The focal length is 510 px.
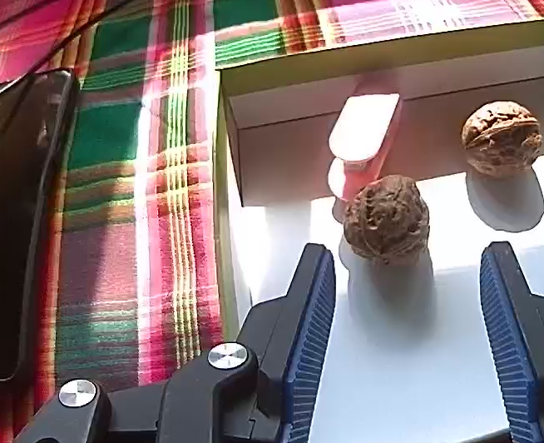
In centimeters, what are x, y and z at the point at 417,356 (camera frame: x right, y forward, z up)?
(4.4, 15.5, -4.4)

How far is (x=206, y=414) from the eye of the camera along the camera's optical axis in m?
0.07

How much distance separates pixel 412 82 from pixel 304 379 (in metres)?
0.15

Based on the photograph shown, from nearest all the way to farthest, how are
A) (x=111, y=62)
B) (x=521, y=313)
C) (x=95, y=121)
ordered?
(x=521, y=313) → (x=95, y=121) → (x=111, y=62)

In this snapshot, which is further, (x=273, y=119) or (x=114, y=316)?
(x=273, y=119)

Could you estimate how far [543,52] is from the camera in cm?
18.9

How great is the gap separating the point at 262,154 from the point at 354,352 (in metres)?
0.09

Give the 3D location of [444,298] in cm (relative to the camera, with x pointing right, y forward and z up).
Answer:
(5.6, 16.2, -2.7)

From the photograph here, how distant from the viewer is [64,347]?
0.18 metres

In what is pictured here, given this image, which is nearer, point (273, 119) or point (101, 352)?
point (101, 352)

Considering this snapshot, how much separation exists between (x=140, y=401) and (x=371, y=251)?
3.71 inches

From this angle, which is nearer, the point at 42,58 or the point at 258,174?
the point at 258,174

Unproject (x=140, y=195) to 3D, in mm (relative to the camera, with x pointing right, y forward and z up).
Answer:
(-56, 211, 9)

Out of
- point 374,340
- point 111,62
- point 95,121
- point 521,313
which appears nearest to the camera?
point 521,313

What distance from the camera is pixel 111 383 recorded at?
0.17 metres

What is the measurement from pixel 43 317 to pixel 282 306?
5.19 inches

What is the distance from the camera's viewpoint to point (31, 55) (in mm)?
287

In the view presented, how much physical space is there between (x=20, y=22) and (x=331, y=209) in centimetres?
27.3

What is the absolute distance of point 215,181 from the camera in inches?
6.28

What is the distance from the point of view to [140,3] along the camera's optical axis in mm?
296

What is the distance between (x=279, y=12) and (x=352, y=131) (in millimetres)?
119

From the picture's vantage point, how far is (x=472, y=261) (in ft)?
0.55

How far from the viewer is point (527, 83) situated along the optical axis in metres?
0.20
